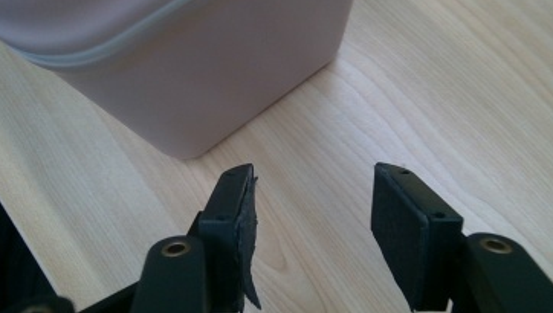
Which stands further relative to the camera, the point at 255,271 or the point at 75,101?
the point at 75,101

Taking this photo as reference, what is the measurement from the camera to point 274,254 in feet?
0.674

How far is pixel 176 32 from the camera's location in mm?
115

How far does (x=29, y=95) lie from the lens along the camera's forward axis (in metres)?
0.243

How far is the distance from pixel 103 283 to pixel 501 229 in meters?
0.253

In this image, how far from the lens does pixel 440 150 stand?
221 millimetres

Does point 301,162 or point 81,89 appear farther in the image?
point 301,162

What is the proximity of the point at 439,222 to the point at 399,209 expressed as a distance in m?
0.014

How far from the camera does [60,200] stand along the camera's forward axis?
221 millimetres

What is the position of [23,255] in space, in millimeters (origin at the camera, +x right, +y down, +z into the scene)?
(-164, 65, 218)

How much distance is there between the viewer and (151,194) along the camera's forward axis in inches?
8.62

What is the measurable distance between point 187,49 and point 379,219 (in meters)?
0.092

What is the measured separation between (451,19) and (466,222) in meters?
0.153

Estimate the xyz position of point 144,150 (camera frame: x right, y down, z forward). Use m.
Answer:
(-0.089, -0.004, 0.228)

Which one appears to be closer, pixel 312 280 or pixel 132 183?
pixel 312 280

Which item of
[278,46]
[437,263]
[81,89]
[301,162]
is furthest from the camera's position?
[301,162]

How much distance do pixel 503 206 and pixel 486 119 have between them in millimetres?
61

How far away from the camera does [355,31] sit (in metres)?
0.248

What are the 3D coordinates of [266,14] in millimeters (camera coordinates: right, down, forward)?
(-4, -60, 142)

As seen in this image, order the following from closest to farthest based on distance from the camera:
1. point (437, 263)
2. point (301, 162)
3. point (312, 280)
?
1. point (437, 263)
2. point (312, 280)
3. point (301, 162)

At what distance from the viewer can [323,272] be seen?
20.1 cm

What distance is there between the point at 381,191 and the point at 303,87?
0.498ft

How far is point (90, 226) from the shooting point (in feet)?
0.706
